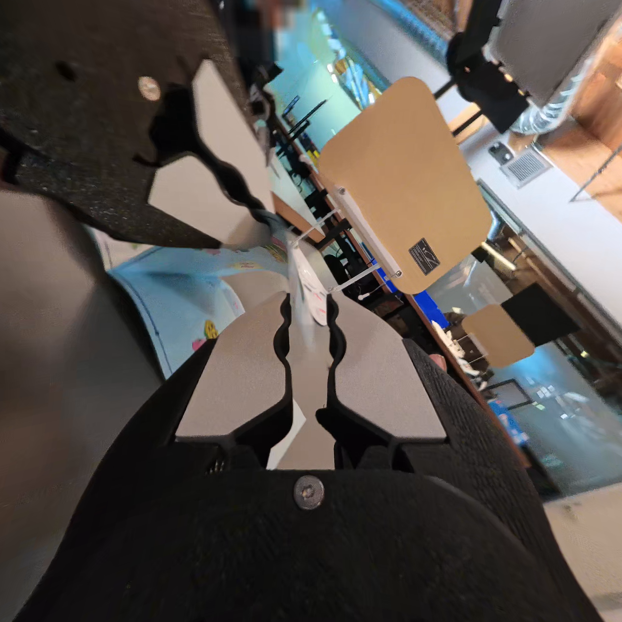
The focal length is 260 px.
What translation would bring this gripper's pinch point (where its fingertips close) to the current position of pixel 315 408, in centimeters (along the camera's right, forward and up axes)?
(0.6, 17.4, -12.7)

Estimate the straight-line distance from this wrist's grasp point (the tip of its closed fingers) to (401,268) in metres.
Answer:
0.435

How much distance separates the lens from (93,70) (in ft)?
0.230

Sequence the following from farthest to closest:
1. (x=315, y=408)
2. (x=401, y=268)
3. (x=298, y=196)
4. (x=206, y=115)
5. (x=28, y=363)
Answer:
(x=298, y=196) → (x=401, y=268) → (x=315, y=408) → (x=28, y=363) → (x=206, y=115)

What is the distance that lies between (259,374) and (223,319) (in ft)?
0.664

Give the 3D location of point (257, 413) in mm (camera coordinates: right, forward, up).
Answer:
(-14, 69, -27)

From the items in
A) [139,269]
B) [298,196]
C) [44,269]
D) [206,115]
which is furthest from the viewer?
[298,196]

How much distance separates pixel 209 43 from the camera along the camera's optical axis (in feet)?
0.319

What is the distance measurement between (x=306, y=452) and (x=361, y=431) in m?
0.225

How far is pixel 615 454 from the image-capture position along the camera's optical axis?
284.7cm

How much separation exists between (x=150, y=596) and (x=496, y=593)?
5.1cm

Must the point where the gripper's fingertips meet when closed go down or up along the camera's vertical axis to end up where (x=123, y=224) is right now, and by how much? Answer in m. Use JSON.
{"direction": "up", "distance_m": 0.021}

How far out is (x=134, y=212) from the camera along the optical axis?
0.090 m

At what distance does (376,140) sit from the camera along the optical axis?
455mm

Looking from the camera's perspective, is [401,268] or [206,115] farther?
[401,268]

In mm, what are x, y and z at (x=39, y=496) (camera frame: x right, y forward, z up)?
(-116, 111, -79)

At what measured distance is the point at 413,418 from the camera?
0.221 feet

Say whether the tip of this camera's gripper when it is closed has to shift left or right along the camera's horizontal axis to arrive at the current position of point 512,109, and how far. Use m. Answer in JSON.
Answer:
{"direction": "right", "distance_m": 0.486}

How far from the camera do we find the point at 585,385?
118.53 inches

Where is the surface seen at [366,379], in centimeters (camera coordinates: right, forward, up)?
(1.7, 7.9, -2.1)

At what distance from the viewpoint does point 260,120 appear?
1.952 feet

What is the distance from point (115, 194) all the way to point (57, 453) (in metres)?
0.124

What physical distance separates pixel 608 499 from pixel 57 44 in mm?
4755

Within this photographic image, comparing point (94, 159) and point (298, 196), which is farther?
point (298, 196)

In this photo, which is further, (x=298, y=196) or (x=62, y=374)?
(x=298, y=196)

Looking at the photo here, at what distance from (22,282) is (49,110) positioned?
5.26 inches

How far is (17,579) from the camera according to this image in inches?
3.78
